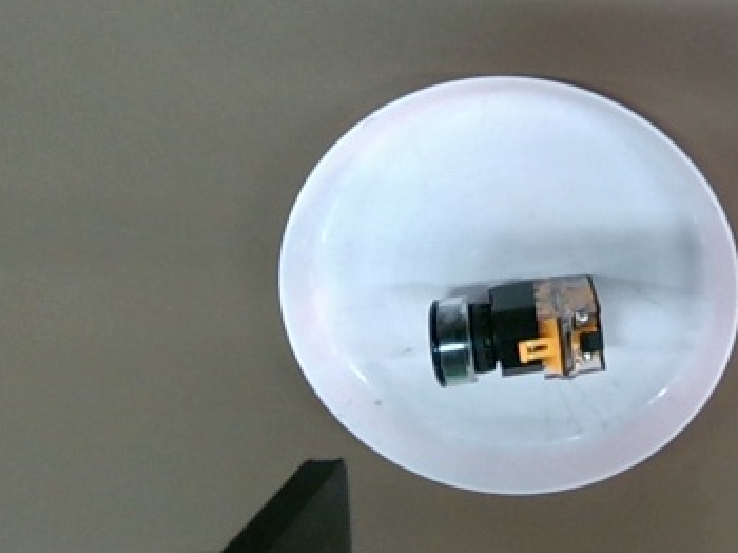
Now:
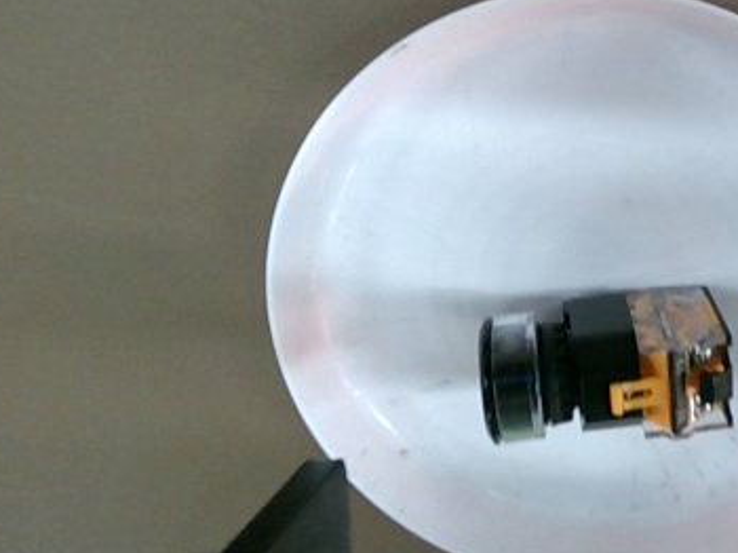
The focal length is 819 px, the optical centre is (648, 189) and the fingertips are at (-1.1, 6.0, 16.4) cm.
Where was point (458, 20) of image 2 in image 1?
[406, 100]
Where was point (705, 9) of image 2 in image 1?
[579, 92]
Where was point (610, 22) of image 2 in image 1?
[514, 96]
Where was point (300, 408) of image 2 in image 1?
[304, 371]
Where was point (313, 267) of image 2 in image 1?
[310, 270]
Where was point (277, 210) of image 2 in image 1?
[285, 232]
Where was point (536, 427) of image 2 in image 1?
[470, 375]
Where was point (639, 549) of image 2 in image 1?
[552, 466]
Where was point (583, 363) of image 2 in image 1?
[499, 328]
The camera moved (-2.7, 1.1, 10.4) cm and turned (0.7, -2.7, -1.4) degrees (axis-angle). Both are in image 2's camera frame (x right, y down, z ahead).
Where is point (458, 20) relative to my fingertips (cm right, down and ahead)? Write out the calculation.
In image 1: (406, 100)
Lens distortion: small
With the camera's turn undone = (406, 100) rotated by (-0.7, 2.7, 1.4) degrees = (450, 106)
Shift in y = 106 − 20 = 86 px
Pixels from centre = 106 − 189 = -83 px
Depth = (focal length × move down − pixels from centre × move ahead) ÷ shift = (819 × 1.1 − (-83) × 10.4) ÷ 86 = (900.9 − (-863.2)) ÷ 86 = 1764.1 ÷ 86 = 20.5 cm
Right of the camera = (x − centre x) × depth ÷ focal length = (458 − 648) × 20.5 ÷ 819 = -4.8 cm
Down from the camera = (y − centre y) × depth ÷ focal length = (20 − 189) × 20.5 ÷ 819 = -4.2 cm
Offset = (right, down, depth) − fingertips = (-4.8, -4.2, 20.5) − (-1.1, 6.0, 16.4) = (-3.7, -10.2, 4.1) cm
Between the fingers? no
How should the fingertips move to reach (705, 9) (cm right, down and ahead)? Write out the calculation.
In image 1: (579, 92)
Lens distortion: small
With the camera's turn undone = (579, 92) rotated by (-0.7, 2.7, 1.4) degrees = (620, 101)
Shift in y = 101 − 9 = 92 px
Pixels from centre = 101 − 189 = -88 px
Depth = (focal length × move down − pixels from centre × move ahead) ÷ shift = (819 × 1.1 − (-88) × 10.4) ÷ 92 = (900.9 − (-915.2)) ÷ 92 = 1816.1 ÷ 92 = 19.7 cm
Right of the camera = (x − centre x) × depth ÷ focal length = (705 − 648) × 19.7 ÷ 819 = 1.4 cm
Down from the camera = (y − centre y) × depth ÷ focal length = (9 − 189) × 19.7 ÷ 819 = -4.3 cm
Offset = (right, down, depth) − fingertips = (1.4, -4.3, 19.7) − (-1.1, 6.0, 16.4) = (2.5, -10.3, 3.3) cm
Between the fingers? no
